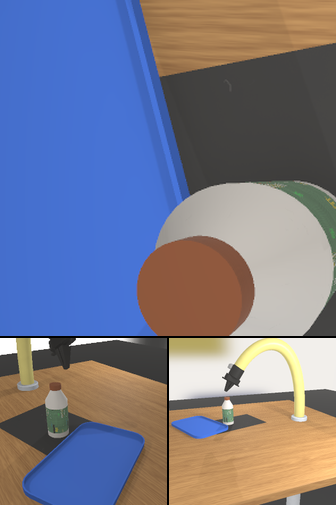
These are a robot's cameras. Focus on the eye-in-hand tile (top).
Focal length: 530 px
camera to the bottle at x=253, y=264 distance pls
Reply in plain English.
The range from the camera to the bottle at x=253, y=264 is 156 mm.
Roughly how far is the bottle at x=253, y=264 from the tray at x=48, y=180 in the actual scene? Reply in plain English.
From the bottle at x=253, y=264 to the tray at x=48, y=180 it is 205 mm.
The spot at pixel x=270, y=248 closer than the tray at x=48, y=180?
yes
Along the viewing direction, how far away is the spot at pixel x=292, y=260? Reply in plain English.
The photo places the spot at pixel x=292, y=260 at a depth of 165 mm.
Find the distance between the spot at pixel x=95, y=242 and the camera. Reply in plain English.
In camera coordinates, the spot at pixel x=95, y=242 has a depth of 320 mm.
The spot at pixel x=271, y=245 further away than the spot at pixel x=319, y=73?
no
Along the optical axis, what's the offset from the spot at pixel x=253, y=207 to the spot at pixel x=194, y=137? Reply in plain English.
Seen from the camera, the spot at pixel x=194, y=137 lies further off than the spot at pixel x=253, y=207 by about 126 mm.
